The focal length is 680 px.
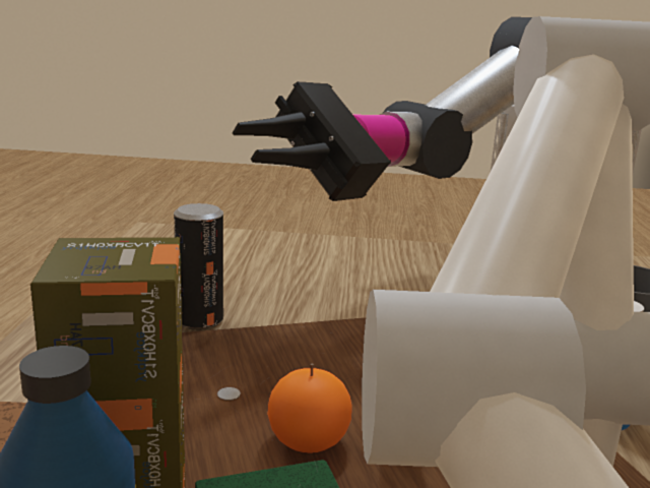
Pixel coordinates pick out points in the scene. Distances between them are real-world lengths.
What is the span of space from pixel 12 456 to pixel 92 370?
0.075m

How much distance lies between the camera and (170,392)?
38.9 centimetres

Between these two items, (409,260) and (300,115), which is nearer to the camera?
(300,115)

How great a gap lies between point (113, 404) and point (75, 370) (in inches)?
3.46

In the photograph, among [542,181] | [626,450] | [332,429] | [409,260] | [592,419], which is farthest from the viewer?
[409,260]

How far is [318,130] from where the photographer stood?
66.7 cm

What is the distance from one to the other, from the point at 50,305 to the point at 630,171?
344 mm

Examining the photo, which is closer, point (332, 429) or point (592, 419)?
point (592, 419)

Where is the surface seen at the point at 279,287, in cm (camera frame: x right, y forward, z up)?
(-5.9, 88.6, -5.6)

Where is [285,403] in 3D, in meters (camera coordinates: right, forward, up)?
(-0.031, 0.531, -0.124)

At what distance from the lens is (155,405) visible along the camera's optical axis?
0.390m

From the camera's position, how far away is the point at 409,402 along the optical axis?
23.8cm

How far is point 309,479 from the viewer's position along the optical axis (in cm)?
47.0

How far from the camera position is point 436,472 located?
1.768ft

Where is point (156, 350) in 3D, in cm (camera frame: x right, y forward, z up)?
(-9.4, 37.9, -5.9)

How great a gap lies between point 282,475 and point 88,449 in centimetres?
19.2

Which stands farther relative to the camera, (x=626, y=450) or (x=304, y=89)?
(x=304, y=89)

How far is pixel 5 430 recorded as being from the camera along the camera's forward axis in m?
0.468

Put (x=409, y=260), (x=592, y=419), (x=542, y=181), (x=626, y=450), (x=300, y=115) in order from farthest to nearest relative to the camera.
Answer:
(x=409, y=260)
(x=300, y=115)
(x=626, y=450)
(x=592, y=419)
(x=542, y=181)

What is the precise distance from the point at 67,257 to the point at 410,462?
23.8cm

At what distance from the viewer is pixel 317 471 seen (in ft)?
1.572

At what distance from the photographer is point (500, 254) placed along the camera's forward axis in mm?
285

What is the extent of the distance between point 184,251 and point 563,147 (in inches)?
18.71
